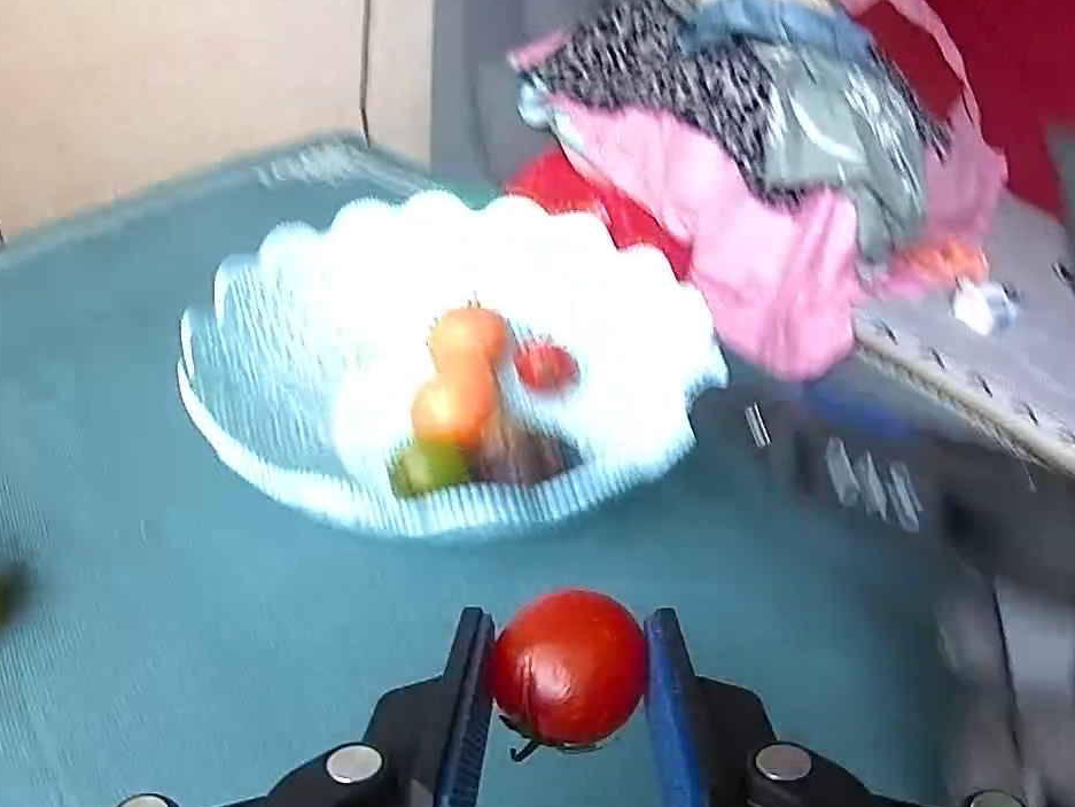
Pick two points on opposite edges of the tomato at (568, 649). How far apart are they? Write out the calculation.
Real size ≈ 2.8 cm
Opposite edges: (568, 589), (568, 749)
Size in the image = 749 - 589 = 160 px
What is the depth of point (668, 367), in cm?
30.5
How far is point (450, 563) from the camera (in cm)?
25.9
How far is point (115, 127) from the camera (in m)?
1.111
